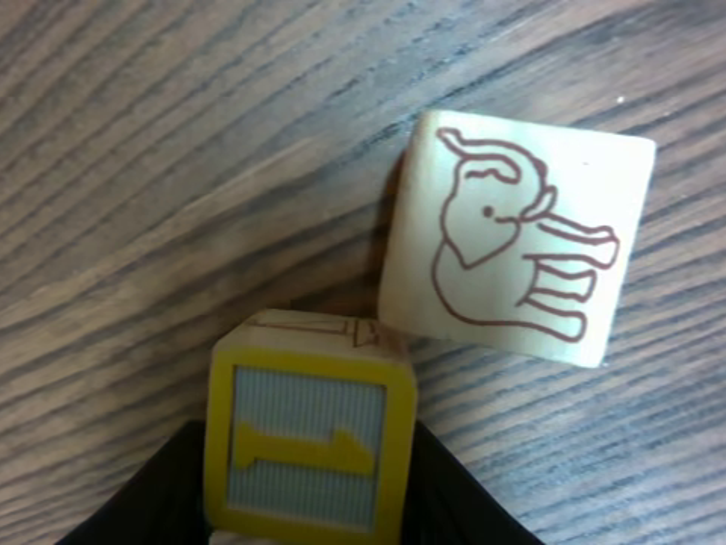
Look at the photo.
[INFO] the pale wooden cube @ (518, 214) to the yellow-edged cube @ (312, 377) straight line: 4 cm.
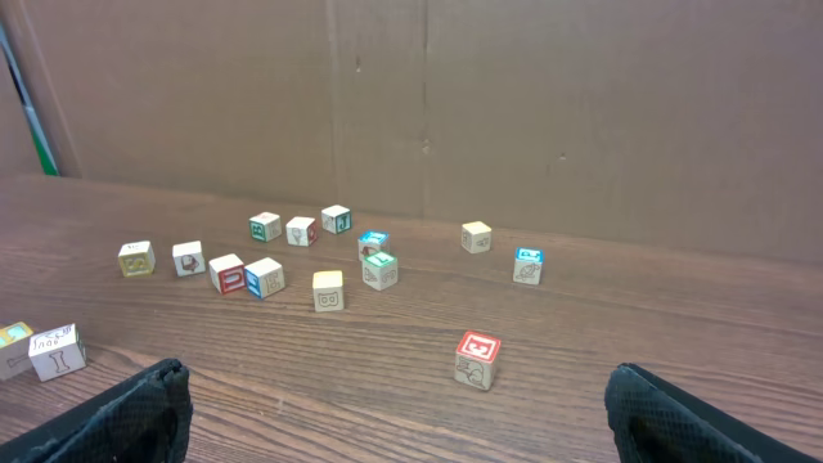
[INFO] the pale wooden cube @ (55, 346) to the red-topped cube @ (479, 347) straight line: 35 cm.
